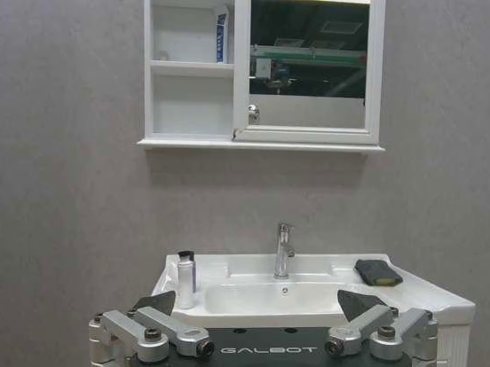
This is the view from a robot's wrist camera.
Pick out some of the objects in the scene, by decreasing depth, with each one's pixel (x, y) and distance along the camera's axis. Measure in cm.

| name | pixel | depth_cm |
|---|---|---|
| chrome faucet | [285, 251] | 112.9 |
| white sink | [233, 290] | 107.6 |
| white mirror cabinet | [262, 74] | 107.4 |
| white bottle | [185, 266] | 84.8 |

